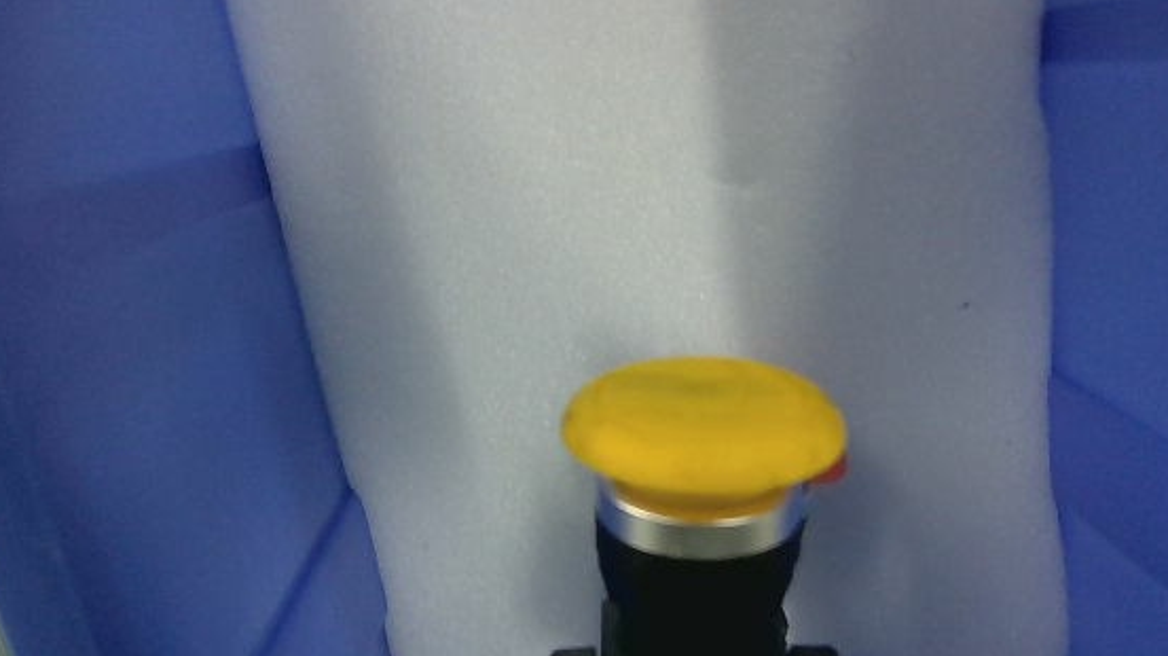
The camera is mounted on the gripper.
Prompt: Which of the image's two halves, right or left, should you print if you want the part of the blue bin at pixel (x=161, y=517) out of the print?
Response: right

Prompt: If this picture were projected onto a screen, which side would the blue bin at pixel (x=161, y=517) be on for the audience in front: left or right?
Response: left

